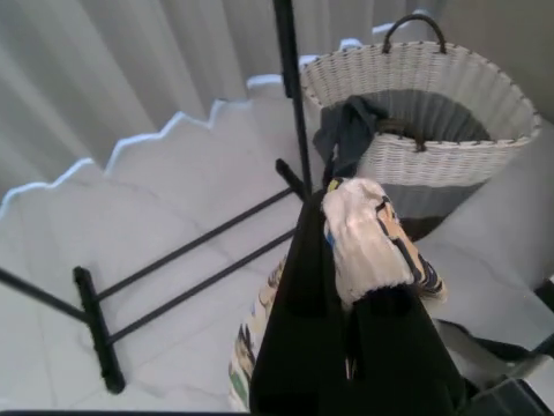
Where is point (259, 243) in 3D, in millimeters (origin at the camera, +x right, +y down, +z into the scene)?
(-51, 109, 1148)

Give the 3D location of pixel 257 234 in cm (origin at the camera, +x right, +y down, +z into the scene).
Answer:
(-5.6, 8.2, 116.7)

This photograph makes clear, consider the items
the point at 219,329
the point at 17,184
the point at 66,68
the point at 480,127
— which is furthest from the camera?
the point at 17,184

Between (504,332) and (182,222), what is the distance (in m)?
0.98

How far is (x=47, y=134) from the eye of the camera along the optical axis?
4.196 feet

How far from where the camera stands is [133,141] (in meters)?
1.45

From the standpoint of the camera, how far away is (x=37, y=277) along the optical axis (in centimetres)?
118.1

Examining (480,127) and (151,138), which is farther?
(151,138)

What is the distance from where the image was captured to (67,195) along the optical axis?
4.428 ft

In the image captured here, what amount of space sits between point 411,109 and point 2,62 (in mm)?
1135

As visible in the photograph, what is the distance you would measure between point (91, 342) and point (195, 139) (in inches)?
30.11

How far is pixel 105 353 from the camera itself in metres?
0.99

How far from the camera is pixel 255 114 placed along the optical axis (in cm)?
146.3

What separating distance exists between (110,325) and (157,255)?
0.23 meters

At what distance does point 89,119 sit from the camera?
4.263 ft

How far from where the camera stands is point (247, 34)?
52.60 inches

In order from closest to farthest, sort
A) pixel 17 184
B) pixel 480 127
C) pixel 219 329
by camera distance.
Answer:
pixel 480 127
pixel 219 329
pixel 17 184

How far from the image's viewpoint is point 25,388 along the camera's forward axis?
99.4 cm

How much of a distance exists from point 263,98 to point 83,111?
644 millimetres

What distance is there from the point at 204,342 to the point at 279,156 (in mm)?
666

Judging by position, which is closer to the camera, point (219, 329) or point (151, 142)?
point (219, 329)

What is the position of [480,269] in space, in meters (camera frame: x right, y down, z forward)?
(0.570, 0.173, 1.000)
